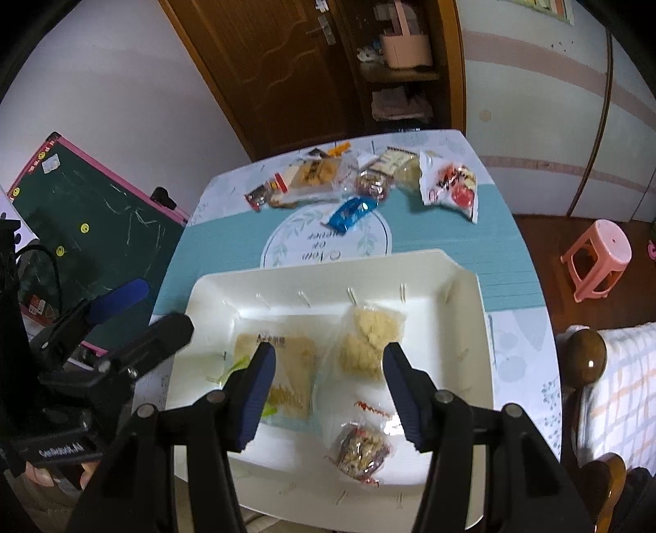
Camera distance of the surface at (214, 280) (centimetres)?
29.1
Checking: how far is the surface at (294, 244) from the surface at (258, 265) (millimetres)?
66
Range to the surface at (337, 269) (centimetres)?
25.4
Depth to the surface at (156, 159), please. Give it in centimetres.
86.3
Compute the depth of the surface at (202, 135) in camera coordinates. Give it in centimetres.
113.3
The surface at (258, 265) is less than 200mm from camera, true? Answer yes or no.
No
